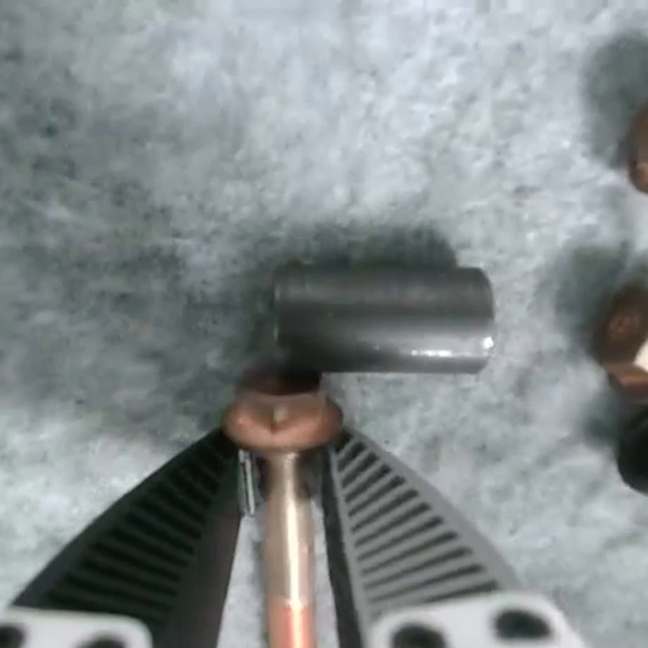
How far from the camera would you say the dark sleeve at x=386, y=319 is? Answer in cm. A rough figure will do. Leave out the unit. 10
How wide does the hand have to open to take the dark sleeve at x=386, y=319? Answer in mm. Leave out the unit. 18
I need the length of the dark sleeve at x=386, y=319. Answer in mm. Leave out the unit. 34
